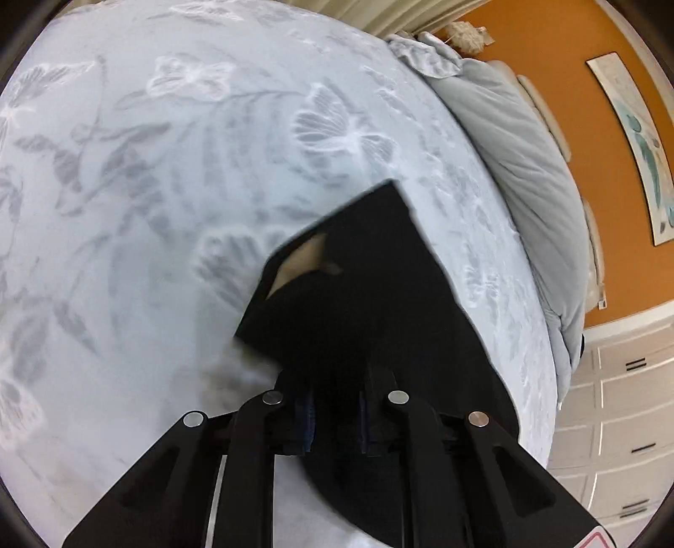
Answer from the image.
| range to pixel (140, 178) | 9 centimeters |
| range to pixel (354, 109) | 23 centimeters |
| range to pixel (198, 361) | 10 centimeters |
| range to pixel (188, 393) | 9 centimeters |
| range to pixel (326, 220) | 16 centimeters |
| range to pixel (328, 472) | 12 centimeters |
